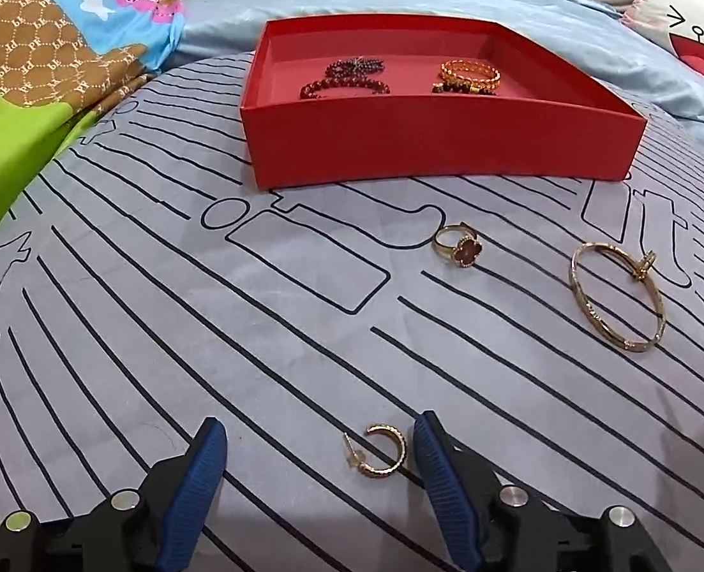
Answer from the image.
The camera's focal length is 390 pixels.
What's the distance to the surface at 168,271 from the camera position?
(a) 0.167 m
(b) 0.330 m
a

is the surface at 265,254 further away than 0.1 m from cam
(a) No
(b) Yes
b

What distance is the surface at 153,470 from the camera at?
(a) 0.123 m
(b) 0.079 m
b

